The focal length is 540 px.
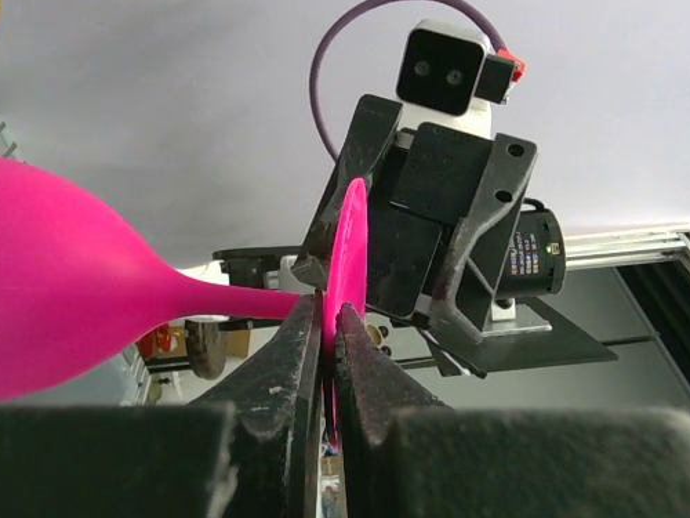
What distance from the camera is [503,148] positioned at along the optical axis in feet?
0.838

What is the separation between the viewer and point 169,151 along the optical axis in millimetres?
678

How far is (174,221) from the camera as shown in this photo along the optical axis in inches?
30.01

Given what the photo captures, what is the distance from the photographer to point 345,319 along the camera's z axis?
0.393 feet

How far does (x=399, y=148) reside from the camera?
27.9cm

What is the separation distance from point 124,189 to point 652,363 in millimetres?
3043

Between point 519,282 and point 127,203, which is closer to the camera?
point 519,282

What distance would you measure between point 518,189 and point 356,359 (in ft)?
0.564

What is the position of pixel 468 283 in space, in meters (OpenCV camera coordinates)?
(0.056, 0.011, 0.250)

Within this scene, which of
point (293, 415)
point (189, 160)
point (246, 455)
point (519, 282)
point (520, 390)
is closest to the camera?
point (246, 455)

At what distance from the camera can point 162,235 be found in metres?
0.779

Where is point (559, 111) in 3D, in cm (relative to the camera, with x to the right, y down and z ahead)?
(26.6, -18.3, 66.6)

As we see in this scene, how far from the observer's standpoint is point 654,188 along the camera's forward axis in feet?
2.509

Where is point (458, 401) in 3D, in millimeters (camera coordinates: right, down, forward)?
(557, 695, 2688)

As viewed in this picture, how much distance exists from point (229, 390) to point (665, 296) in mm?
3567

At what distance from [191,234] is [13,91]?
28.5 cm

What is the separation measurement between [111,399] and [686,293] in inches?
123.64

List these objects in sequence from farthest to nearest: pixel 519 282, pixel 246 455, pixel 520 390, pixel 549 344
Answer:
pixel 520 390
pixel 549 344
pixel 519 282
pixel 246 455

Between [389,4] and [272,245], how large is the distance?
38.1 cm

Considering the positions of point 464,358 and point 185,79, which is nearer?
point 185,79

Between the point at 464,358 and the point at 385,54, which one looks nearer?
the point at 385,54

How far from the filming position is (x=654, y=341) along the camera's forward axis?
118.78 inches

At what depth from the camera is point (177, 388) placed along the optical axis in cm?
246.7
